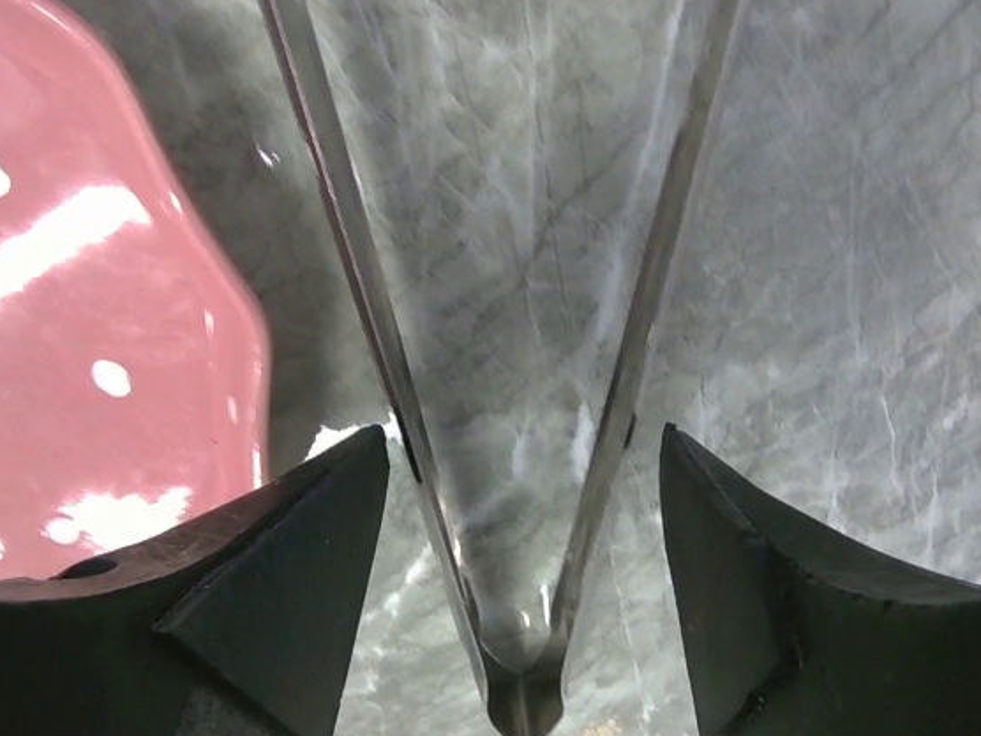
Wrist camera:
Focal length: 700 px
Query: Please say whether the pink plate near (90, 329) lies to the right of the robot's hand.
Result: no
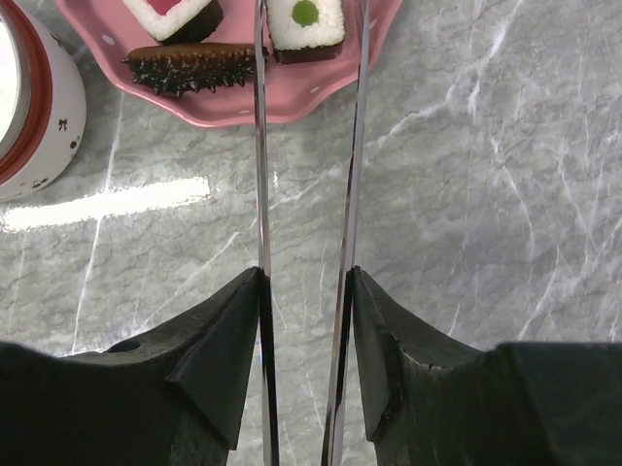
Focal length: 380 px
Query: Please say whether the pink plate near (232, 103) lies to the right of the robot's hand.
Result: no
